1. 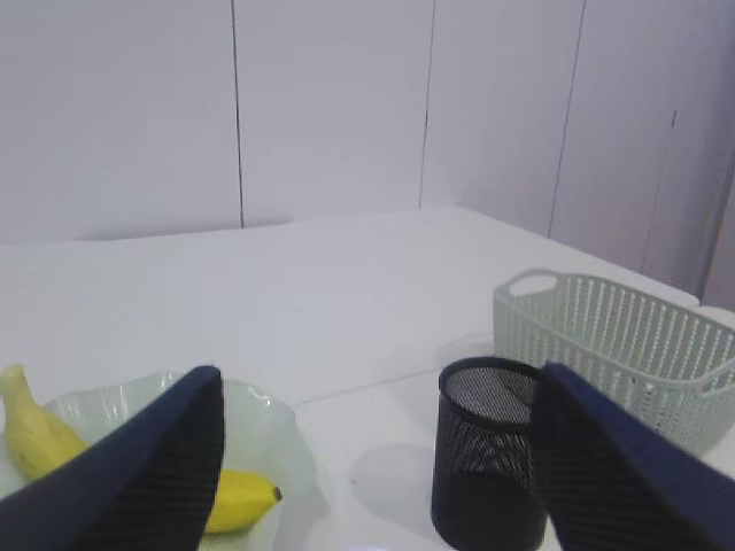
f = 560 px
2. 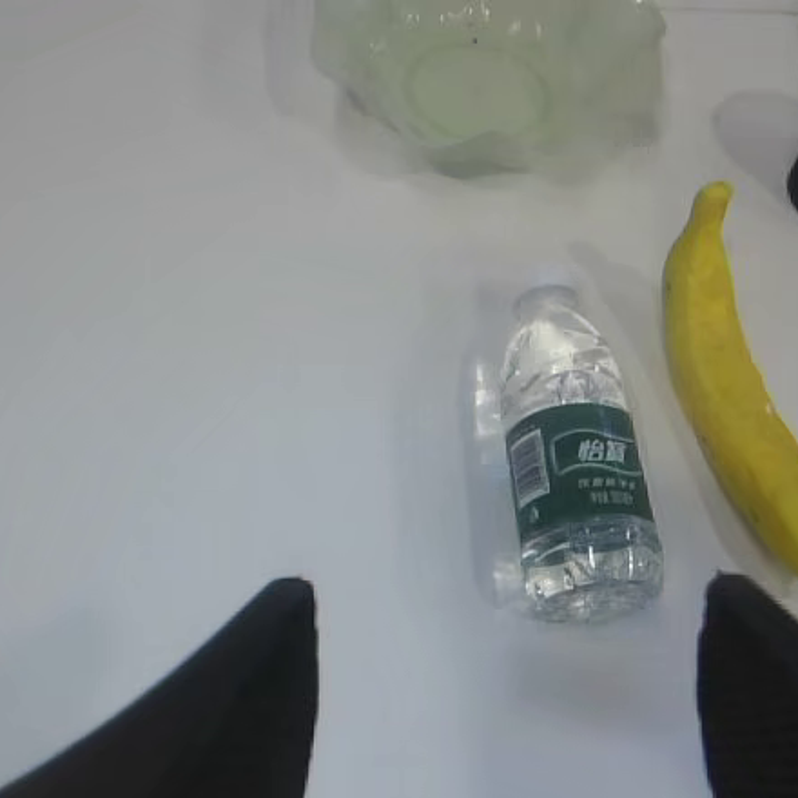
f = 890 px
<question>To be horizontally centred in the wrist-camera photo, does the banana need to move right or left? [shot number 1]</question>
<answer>Right</answer>
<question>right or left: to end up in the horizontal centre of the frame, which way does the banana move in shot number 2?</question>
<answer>Left</answer>
